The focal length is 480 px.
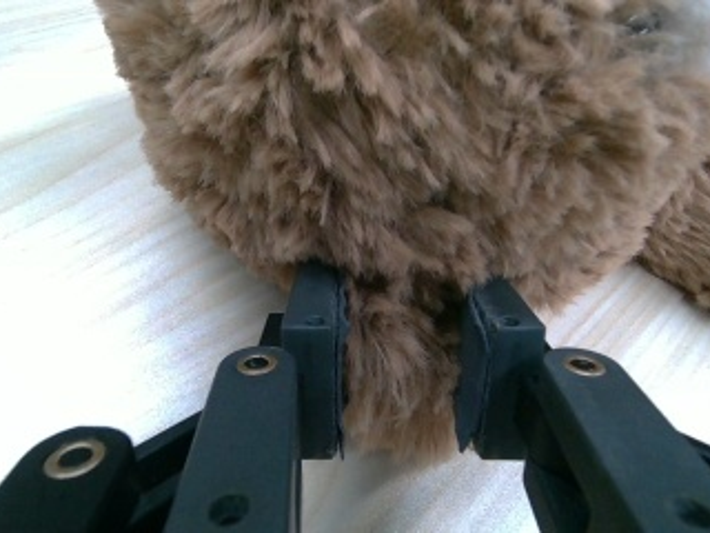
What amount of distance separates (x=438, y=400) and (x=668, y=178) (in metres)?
0.056

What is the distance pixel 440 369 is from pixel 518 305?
0.062 ft

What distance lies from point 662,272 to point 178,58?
0.157 metres

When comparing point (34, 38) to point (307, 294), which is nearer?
point (307, 294)

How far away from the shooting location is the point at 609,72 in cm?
7.5

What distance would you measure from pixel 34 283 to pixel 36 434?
1.58 inches

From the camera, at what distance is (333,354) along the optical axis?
0.242ft

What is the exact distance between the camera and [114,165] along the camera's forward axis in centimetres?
15.0

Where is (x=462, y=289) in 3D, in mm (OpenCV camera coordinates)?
(19, 4, 85)

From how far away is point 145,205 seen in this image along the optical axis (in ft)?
0.468

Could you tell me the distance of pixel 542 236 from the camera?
8.5cm

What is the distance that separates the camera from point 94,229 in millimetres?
135

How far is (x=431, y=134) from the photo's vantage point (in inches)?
2.99

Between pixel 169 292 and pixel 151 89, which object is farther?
pixel 169 292

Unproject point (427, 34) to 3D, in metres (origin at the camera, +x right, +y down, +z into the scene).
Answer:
(0.011, -0.035, 0.072)

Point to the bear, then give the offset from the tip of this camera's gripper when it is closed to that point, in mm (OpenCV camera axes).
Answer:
(404, 167), offset (-1, -23, -36)

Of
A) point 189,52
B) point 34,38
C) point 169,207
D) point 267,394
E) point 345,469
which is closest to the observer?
point 267,394

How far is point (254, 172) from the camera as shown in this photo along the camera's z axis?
0.270 feet
